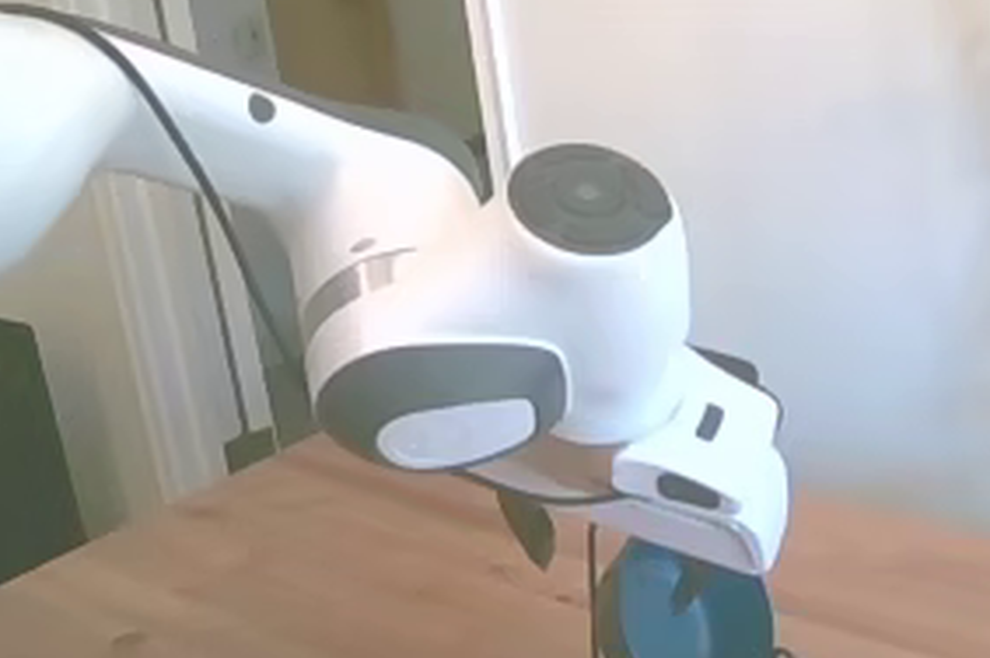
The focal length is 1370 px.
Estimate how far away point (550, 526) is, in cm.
82.1
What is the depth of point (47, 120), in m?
0.47
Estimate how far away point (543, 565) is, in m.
0.83
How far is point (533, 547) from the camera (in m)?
0.82
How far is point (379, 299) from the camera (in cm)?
58.3
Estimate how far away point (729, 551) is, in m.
0.72
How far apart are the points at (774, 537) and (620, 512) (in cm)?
8.4
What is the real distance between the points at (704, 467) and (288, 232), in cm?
22.8
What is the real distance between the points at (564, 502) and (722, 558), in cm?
9.1
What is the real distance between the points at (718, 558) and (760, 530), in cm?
5.3
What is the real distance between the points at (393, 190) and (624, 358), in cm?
13.2
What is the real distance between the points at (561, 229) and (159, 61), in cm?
18.2
